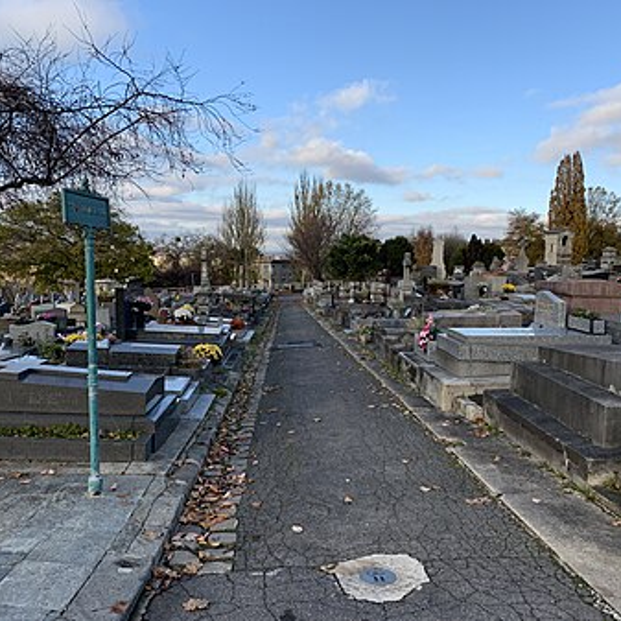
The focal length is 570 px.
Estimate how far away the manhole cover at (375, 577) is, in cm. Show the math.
Endpoints: (359, 573), (396, 579)
Actual span ≈ 22.8 cm
Apparent span = sqrt((396 - 359)^2 + (579 - 573)^2) = 37 px
Distance from the camera = focal length * actual span / apparent span = 570 * 22.8 / 37 = 351.2 cm
